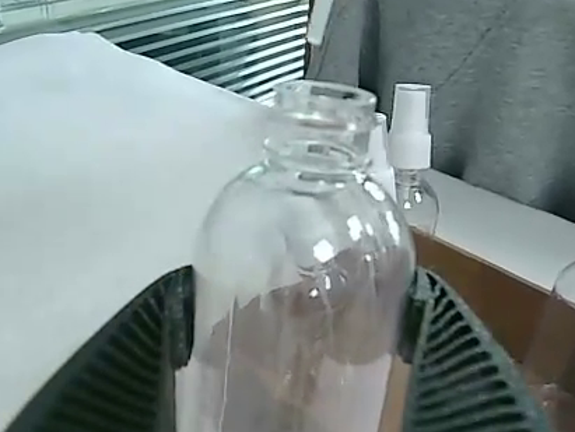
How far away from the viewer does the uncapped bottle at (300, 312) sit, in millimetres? 129 millimetres
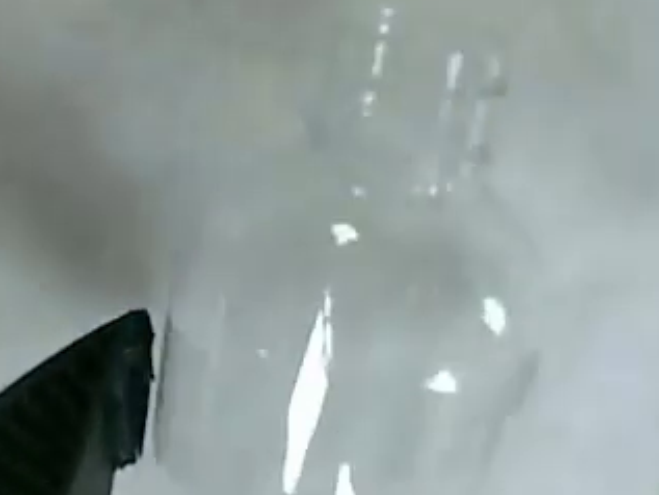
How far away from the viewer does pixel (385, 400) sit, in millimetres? 154 millimetres
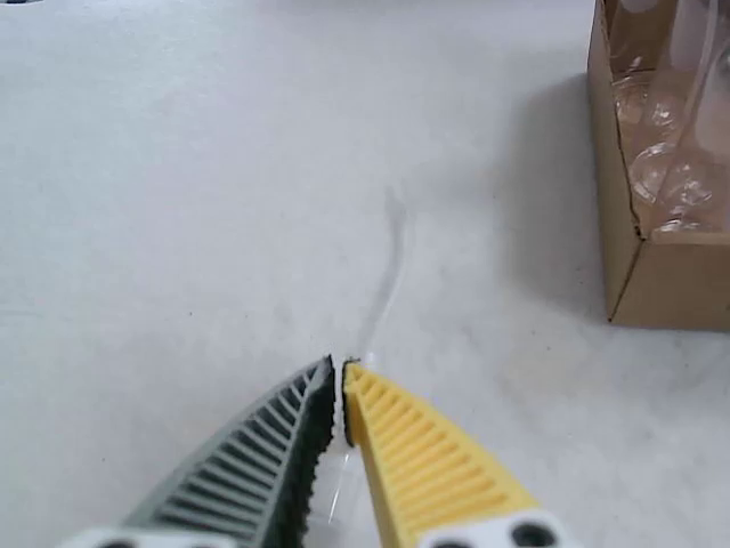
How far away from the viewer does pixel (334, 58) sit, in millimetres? 334 millimetres
